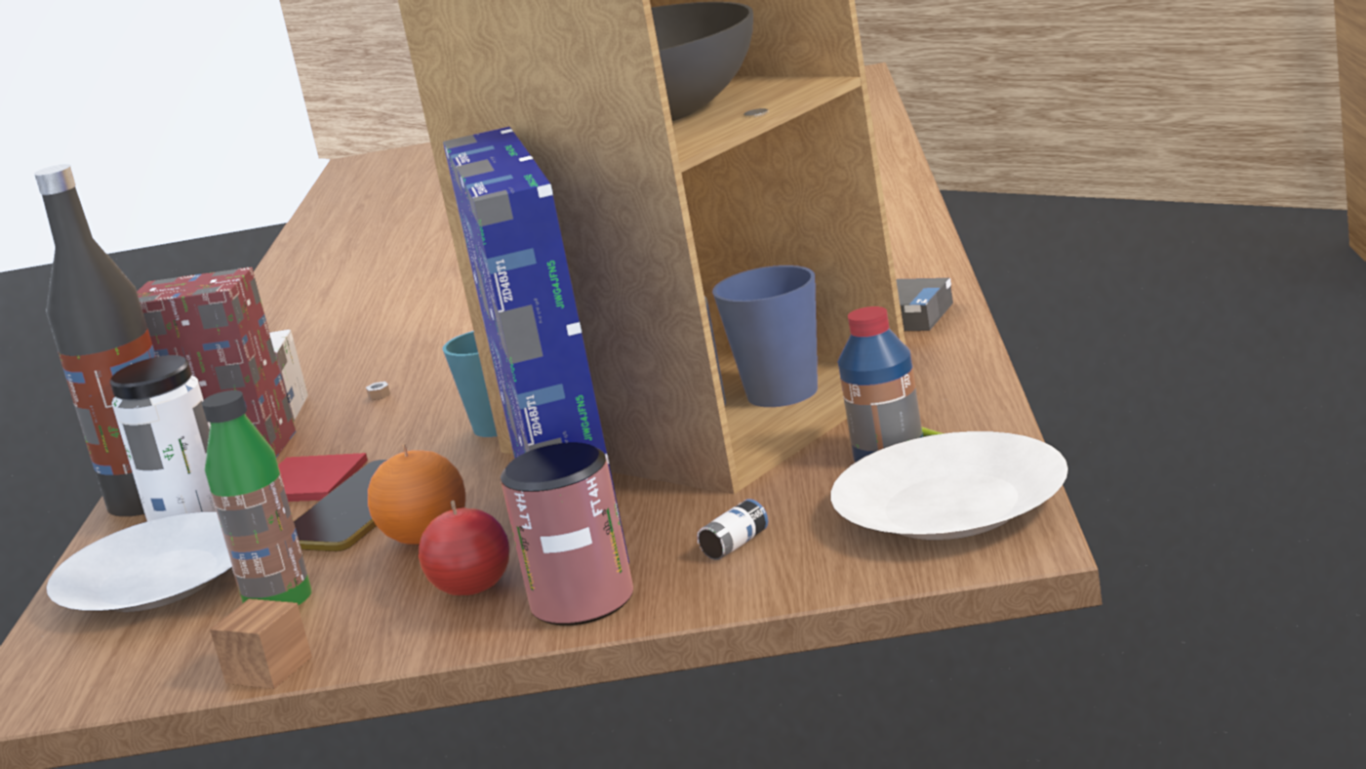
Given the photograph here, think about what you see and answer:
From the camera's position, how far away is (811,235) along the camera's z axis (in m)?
1.720

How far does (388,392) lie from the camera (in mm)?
1911

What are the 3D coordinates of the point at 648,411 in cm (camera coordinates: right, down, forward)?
(-2.7, 2.1, 158.3)

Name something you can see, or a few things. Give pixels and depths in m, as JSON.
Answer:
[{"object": "plate", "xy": [949, 484], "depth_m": 1.492}]

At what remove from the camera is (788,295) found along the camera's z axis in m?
1.644

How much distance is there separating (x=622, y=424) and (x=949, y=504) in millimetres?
287

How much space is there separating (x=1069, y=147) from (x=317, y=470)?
3.621 m

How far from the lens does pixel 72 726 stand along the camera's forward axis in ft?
4.563

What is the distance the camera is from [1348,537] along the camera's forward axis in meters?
3.187

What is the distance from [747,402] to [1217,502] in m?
1.880

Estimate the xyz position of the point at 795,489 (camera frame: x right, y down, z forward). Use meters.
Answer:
(0.086, 0.080, 1.543)

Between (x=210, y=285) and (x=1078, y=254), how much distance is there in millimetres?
3211

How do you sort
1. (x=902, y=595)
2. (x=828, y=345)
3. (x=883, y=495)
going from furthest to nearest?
(x=828, y=345) → (x=883, y=495) → (x=902, y=595)

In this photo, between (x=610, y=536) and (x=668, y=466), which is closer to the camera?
(x=610, y=536)

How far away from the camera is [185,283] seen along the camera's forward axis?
1792mm

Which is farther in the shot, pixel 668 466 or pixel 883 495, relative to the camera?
pixel 668 466

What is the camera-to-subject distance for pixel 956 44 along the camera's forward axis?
203.13 inches

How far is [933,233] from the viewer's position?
81.74 inches
